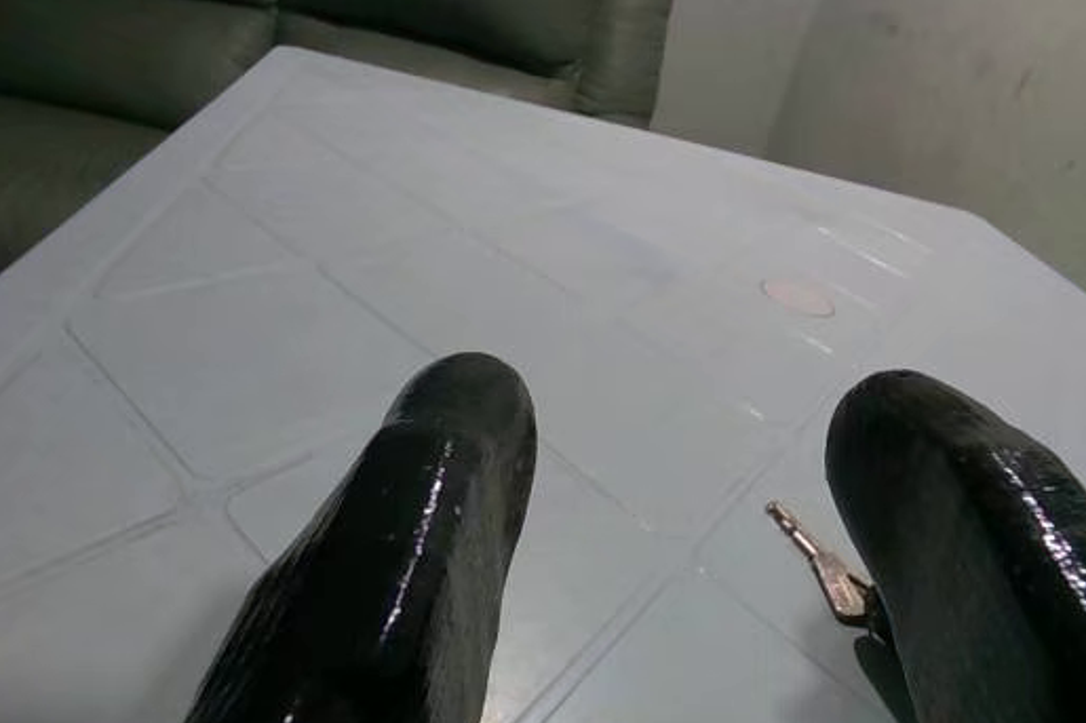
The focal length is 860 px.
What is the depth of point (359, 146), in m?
0.584
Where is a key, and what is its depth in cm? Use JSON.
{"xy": [848, 593], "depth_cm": 28.4}
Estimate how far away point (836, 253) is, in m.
0.672
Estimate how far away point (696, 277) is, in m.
0.534
